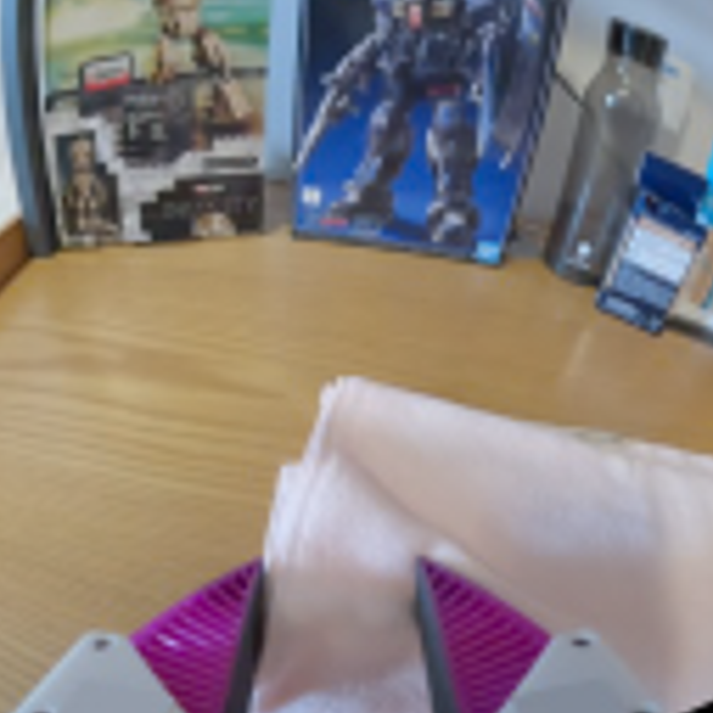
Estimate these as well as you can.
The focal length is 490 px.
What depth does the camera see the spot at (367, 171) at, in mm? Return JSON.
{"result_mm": 380}
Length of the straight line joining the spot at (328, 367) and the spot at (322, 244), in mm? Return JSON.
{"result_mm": 162}
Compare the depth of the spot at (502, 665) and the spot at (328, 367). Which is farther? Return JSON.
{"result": "spot at (328, 367)"}
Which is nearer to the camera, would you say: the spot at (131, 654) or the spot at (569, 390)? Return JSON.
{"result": "spot at (131, 654)"}
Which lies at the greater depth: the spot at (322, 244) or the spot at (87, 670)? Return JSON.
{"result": "spot at (322, 244)"}
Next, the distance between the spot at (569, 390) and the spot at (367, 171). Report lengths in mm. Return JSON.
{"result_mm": 229}
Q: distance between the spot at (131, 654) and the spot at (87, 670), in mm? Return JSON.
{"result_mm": 12}
